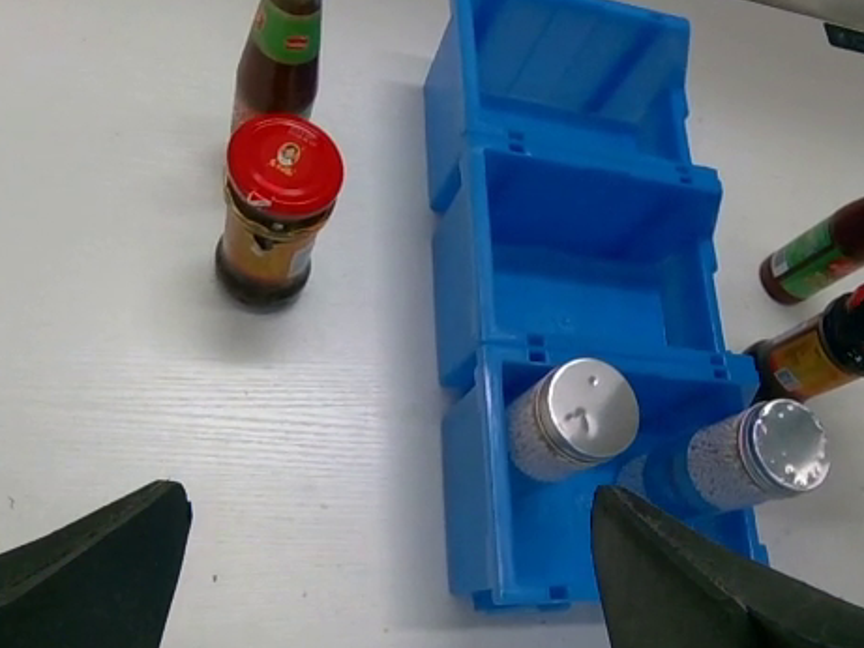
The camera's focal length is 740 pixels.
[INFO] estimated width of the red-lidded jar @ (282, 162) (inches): 2
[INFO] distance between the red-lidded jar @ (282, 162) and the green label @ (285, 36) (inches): 3
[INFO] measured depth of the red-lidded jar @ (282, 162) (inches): 16
